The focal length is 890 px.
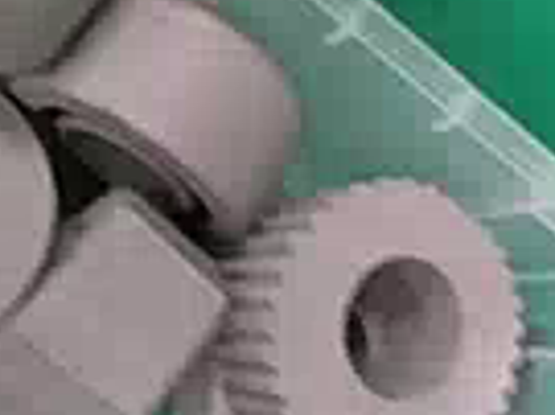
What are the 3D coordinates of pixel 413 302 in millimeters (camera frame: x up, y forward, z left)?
(-36, 343, -53)

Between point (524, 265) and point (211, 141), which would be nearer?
point (211, 141)

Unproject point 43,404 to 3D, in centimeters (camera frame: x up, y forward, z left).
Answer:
(-6.1, 28.2, 7.2)

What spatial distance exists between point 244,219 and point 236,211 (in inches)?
0.42

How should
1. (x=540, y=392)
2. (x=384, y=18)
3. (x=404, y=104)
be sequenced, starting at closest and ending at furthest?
(x=384, y=18)
(x=404, y=104)
(x=540, y=392)

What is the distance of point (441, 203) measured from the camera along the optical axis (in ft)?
1.056

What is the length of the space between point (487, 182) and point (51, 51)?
154 mm

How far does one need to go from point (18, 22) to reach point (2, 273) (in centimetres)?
8.8

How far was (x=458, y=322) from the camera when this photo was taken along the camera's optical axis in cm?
32.4

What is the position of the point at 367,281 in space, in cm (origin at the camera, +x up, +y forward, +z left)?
(-2.9, 35.2, -3.6)

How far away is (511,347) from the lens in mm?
331

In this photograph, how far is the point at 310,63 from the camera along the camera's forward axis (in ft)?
0.984

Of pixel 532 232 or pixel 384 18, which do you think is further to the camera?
pixel 532 232

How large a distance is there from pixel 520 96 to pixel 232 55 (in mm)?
252

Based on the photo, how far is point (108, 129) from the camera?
0.297 meters

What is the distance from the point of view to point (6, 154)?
30.5cm

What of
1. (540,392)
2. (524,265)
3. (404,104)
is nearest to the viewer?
(404,104)

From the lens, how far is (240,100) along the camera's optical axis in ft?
0.962

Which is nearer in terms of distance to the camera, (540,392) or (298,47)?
(298,47)

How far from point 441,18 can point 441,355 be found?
219mm

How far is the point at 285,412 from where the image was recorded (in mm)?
288

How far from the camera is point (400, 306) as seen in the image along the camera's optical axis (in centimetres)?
34.9

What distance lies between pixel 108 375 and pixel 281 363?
0.177 feet
